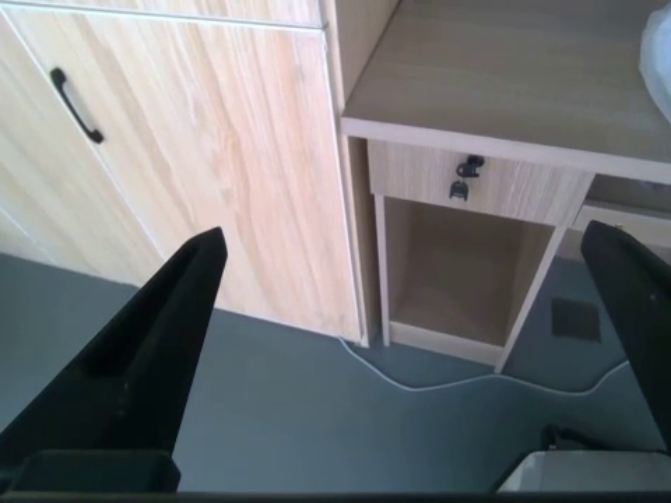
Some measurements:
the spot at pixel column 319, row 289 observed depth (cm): 93.7
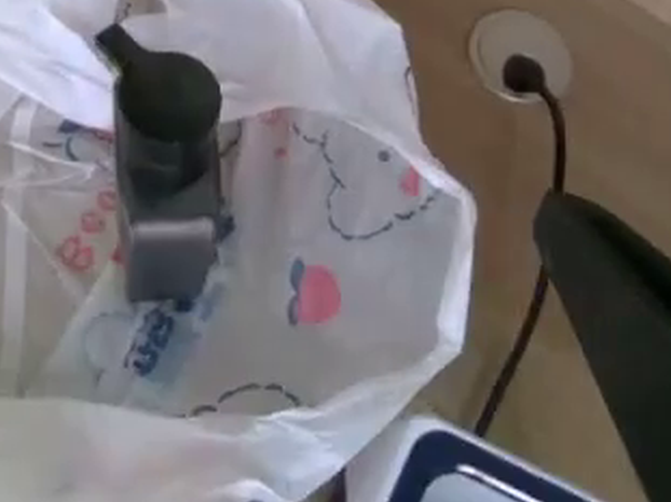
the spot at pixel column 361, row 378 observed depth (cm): 29.7
